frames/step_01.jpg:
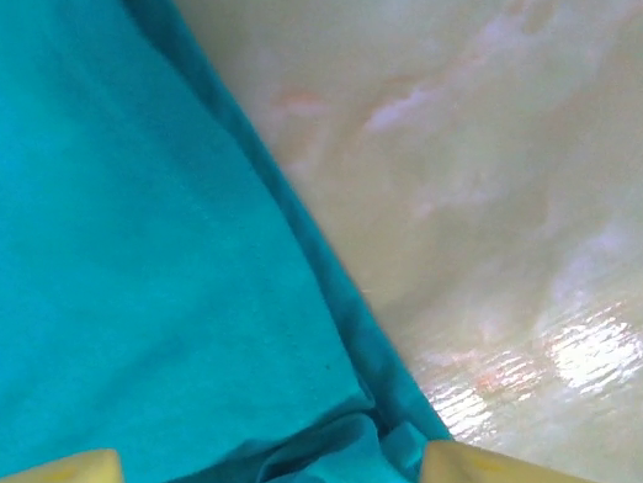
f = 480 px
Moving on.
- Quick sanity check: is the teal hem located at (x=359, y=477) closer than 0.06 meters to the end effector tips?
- yes
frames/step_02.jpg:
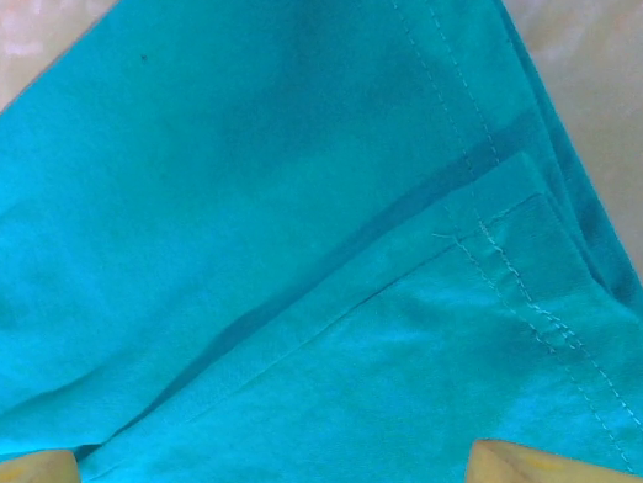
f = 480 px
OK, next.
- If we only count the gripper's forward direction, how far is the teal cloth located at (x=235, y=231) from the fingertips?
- The along-axis distance from the fingertips to the teal cloth located at (x=235, y=231) works out to 0.070 meters.
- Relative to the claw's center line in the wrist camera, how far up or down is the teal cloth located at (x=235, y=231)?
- The up/down move of the end effector in its own frame that lines it up with the teal cloth located at (x=235, y=231) is 0.024 meters up.
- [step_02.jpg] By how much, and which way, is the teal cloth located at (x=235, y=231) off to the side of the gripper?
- The TCP must translate sideways to align with the teal cloth located at (x=235, y=231), by 0.010 meters left.
